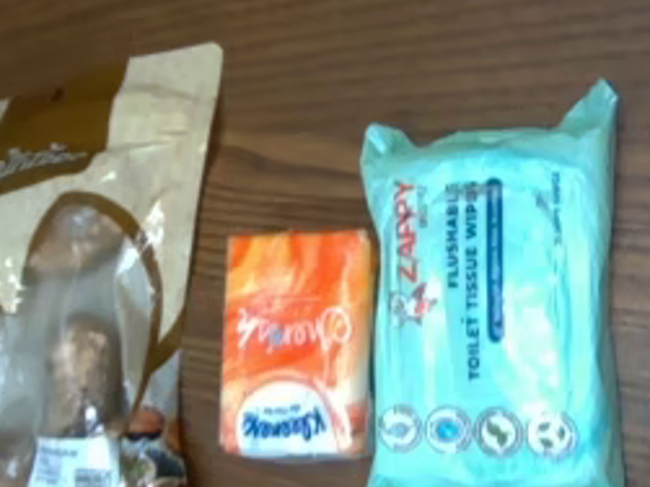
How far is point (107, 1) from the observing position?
0.373 metres

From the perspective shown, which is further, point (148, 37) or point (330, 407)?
point (148, 37)

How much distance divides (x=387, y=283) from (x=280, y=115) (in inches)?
3.52

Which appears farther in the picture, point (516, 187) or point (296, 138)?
point (296, 138)

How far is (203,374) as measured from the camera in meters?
0.319

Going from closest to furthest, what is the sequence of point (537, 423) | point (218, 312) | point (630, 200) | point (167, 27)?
point (537, 423) → point (630, 200) → point (218, 312) → point (167, 27)

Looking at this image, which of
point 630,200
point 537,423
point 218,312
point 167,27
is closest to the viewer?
point 537,423

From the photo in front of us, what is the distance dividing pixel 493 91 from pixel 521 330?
0.087m

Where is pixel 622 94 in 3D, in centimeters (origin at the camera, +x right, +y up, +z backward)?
(9.2, 4.6, -28.1)

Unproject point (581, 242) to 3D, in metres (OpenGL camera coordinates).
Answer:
(0.073, 0.000, -0.254)

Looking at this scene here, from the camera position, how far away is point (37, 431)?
1.028ft

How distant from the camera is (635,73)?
281 millimetres

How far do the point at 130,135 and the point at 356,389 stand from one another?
0.456 ft

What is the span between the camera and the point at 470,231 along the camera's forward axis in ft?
0.873

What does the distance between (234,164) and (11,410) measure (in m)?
0.136

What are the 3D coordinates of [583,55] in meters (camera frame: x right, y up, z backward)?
(0.082, 0.060, -0.288)

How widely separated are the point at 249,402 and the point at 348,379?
0.117ft

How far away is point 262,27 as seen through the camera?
1.109ft

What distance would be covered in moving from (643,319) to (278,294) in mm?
113

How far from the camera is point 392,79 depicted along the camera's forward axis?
312mm

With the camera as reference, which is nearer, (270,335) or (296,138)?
(270,335)

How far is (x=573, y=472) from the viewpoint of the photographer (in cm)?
24.7

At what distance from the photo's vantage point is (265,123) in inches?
12.96
